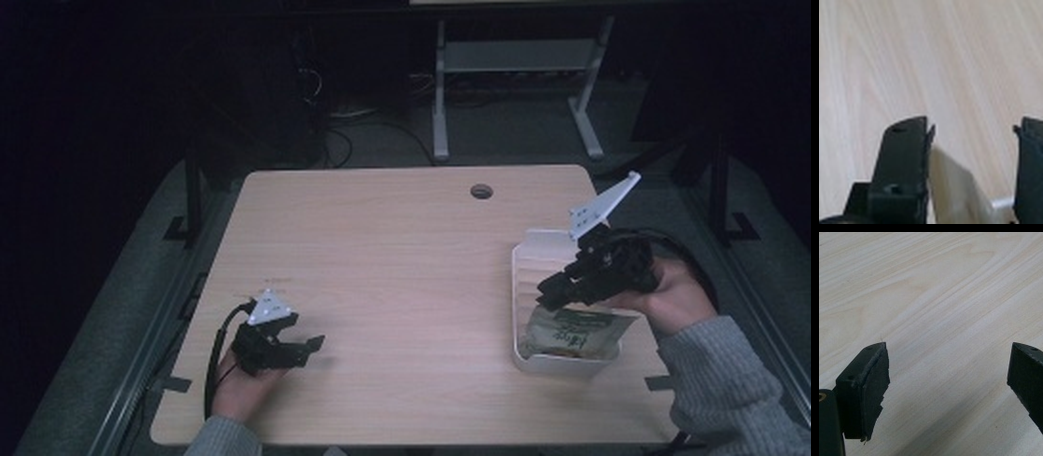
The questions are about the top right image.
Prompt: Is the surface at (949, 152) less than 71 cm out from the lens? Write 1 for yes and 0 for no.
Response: 1

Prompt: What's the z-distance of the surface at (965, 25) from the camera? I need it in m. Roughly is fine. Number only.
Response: 0.33

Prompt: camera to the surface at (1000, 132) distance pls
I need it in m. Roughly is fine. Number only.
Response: 0.30

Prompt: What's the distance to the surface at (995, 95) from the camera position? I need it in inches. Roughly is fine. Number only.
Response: 12

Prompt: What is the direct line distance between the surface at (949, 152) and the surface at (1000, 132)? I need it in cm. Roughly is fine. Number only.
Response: 3

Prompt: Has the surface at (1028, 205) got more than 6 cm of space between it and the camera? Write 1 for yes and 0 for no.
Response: 1

